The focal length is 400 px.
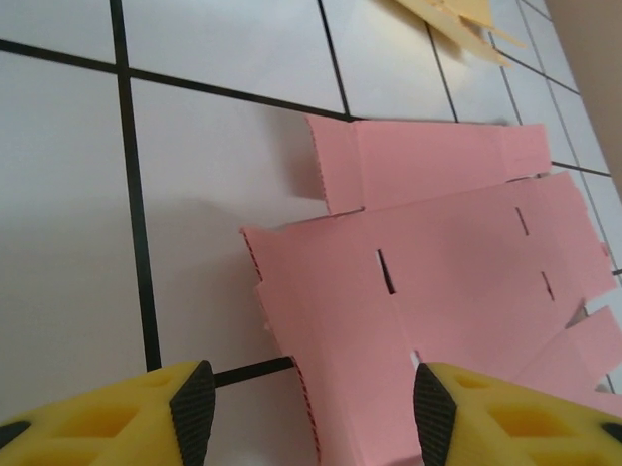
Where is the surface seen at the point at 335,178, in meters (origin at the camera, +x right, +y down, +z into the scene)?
(0.010, -0.022, 0.162)

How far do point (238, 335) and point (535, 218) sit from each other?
0.242 m

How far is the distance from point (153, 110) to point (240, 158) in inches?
1.29

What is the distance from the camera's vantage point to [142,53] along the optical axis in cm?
13.3

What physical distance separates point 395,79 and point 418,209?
78mm

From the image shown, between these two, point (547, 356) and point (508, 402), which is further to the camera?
point (547, 356)

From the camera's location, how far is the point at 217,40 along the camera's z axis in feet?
0.508

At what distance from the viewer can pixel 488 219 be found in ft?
0.783

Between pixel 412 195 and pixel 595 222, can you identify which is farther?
pixel 595 222

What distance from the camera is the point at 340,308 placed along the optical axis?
0.150 metres

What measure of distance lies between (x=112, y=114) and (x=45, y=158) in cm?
2.4

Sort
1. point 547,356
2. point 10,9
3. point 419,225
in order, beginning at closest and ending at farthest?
1. point 10,9
2. point 419,225
3. point 547,356

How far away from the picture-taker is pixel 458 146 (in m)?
0.239

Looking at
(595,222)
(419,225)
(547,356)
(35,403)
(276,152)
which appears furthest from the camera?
(595,222)

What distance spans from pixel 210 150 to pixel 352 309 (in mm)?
79

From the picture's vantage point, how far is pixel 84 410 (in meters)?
0.068

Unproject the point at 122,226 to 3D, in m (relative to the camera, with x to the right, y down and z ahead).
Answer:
(-0.054, -0.002, 0.113)

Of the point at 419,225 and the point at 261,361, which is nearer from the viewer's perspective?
the point at 261,361

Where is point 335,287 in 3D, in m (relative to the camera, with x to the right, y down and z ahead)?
(0.009, 0.021, 0.152)

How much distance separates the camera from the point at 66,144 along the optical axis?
111mm

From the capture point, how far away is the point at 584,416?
0.213 ft

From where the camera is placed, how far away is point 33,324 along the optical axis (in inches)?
3.71

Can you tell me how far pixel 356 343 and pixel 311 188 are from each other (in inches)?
2.50
